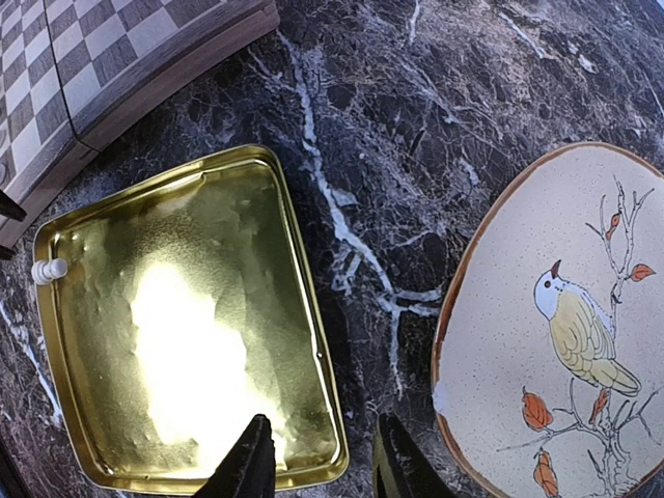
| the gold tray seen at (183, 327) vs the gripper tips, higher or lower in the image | higher |
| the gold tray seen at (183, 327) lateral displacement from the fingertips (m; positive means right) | -0.07 |
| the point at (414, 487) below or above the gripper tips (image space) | below |
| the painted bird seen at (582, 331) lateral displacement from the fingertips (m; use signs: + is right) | 0.13 |
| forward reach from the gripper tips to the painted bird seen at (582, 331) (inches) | 2 |
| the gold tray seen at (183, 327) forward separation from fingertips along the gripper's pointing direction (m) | 0.08 |
